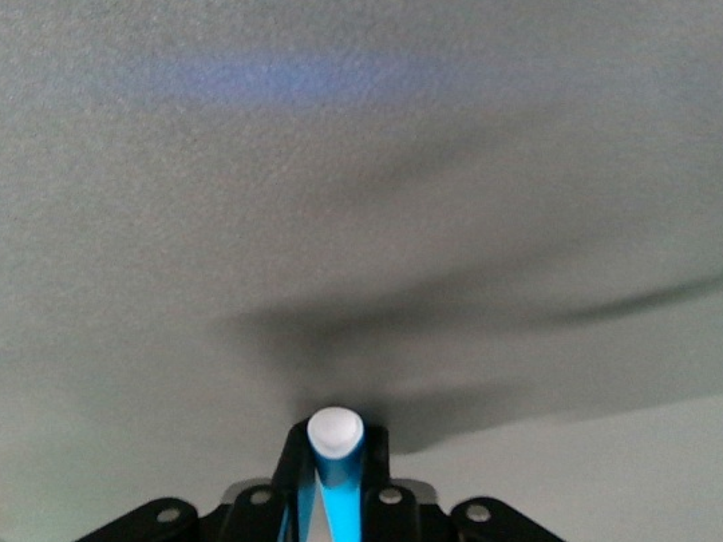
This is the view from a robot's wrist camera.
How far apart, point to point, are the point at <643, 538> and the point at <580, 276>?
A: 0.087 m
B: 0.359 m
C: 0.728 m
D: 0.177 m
D
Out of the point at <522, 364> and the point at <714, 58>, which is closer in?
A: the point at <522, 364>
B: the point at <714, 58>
B
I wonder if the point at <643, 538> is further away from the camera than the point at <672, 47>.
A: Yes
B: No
A
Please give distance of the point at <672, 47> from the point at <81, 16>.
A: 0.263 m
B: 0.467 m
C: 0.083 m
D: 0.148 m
C
